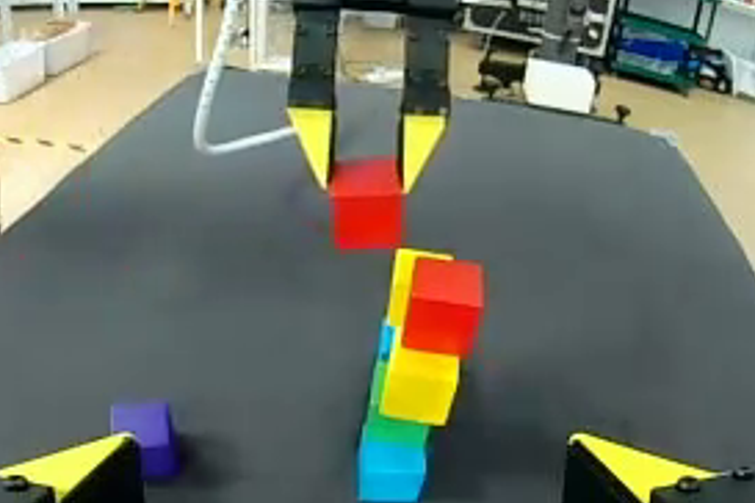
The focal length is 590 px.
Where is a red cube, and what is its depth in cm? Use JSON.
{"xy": [366, 189], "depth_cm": 25.3}
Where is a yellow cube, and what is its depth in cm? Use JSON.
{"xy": [421, 385], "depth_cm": 24.4}
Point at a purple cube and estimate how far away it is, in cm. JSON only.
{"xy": [131, 418], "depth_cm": 27.1}
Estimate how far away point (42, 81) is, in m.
2.78
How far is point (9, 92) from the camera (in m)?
2.54
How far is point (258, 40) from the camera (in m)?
3.00
